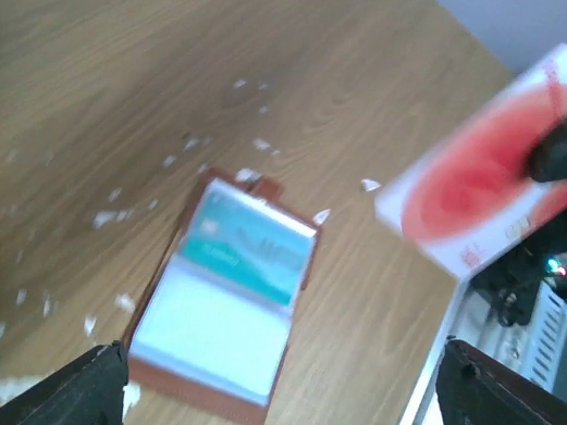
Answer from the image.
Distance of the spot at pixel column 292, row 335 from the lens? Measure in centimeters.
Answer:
About 31 centimeters.
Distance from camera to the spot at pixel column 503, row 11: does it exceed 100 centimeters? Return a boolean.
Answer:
false
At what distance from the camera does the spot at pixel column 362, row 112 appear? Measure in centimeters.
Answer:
The depth is 43 centimeters.
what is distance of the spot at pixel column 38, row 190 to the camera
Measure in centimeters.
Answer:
The camera is 27 centimeters from the spot at pixel column 38, row 190.
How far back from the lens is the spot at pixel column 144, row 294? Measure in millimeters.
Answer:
The spot at pixel column 144, row 294 sits about 277 millimeters away.
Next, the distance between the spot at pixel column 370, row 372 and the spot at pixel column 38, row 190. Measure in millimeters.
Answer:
Straight line: 269 millimeters.
